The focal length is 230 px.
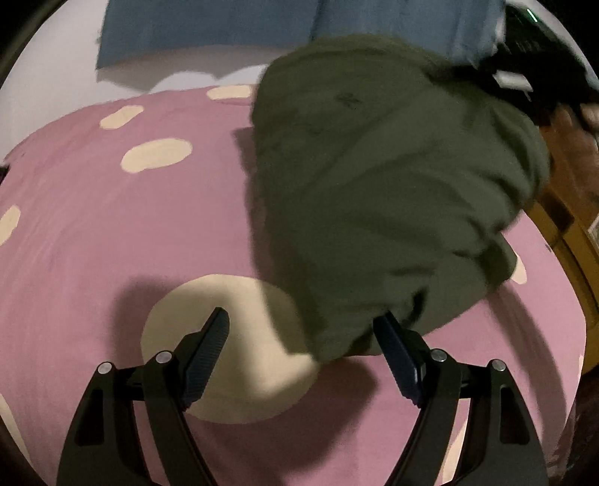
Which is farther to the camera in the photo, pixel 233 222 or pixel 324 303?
pixel 233 222

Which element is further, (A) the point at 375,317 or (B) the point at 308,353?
(B) the point at 308,353

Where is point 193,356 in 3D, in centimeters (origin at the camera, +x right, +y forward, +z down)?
(-3.9, 7.1, 3.9)

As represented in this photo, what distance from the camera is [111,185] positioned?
0.630ft

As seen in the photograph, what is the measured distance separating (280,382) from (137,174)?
0.264 metres

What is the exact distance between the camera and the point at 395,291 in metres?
0.091

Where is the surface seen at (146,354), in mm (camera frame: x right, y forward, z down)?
(-93, 105, 62)

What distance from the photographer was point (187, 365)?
66mm

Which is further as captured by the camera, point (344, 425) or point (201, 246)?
point (201, 246)

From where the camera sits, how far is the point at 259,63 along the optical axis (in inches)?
22.38

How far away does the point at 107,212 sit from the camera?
0.166 metres

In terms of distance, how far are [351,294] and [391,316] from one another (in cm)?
2.4

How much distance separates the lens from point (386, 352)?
0.088 metres

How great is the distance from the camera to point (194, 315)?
0.427 ft

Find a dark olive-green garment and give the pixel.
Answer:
[374, 186]

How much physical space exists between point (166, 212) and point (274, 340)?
147mm

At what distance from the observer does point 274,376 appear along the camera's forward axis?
0.385 ft

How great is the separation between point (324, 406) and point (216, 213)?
17.3 cm
